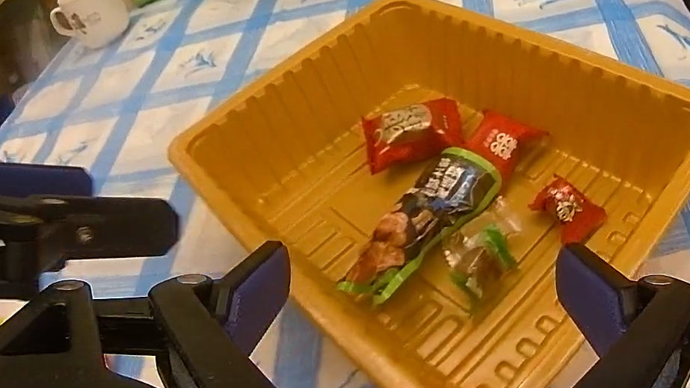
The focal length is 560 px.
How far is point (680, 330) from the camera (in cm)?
7.4
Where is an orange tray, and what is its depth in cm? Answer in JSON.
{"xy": [276, 159], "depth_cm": 38.0}
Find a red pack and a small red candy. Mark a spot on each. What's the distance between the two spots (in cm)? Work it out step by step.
Red pack: pixel (414, 131), depth ≈ 35.4 cm
Small red candy: pixel (580, 216), depth ≈ 29.6 cm
Gap across the image ≈ 10.2 cm
Depth gap = 35.4 - 29.6 = 5.8 cm
Distance = sqrt(gap across the image^2 + depth gap^2) = sqrt(10.2^2 + 5.8^2) = 11.7 cm
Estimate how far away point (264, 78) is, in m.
0.372
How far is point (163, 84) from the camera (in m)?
0.536
